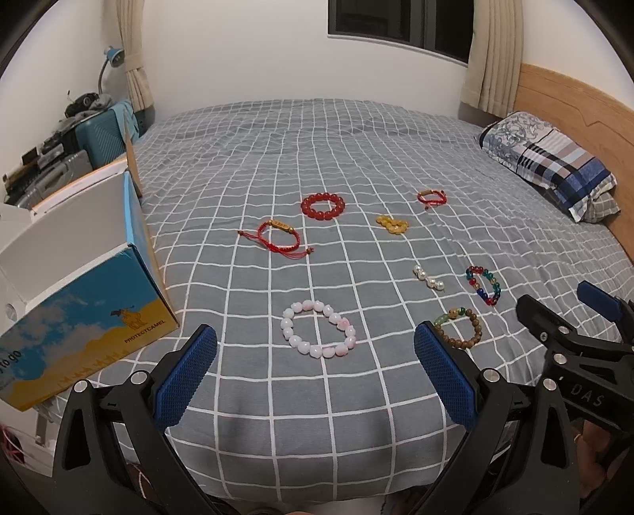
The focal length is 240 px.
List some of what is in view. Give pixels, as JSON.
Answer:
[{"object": "round pink bead bracelet", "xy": [319, 334]}]

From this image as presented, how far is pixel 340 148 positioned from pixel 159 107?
109.3 centimetres

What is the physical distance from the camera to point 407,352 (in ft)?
0.694

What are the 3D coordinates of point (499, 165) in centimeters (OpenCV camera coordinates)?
(76.2, -39.3, 73.5)

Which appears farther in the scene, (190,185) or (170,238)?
(190,185)

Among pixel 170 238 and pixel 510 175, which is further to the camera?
pixel 510 175

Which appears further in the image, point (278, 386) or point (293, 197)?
point (293, 197)

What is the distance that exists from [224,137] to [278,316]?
0.790 metres

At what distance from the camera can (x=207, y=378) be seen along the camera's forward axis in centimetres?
18.8

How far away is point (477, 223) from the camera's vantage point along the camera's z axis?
15.33 inches

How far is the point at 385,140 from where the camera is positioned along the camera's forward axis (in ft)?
2.599

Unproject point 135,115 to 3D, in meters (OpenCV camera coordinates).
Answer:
(-0.930, -0.750, 0.835)

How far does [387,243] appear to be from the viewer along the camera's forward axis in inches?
13.23

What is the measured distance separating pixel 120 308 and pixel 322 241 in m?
0.260

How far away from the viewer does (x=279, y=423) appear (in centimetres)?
16.6

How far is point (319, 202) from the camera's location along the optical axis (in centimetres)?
41.7

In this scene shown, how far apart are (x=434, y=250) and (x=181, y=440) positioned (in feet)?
1.269

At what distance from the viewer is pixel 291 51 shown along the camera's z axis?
2.780ft
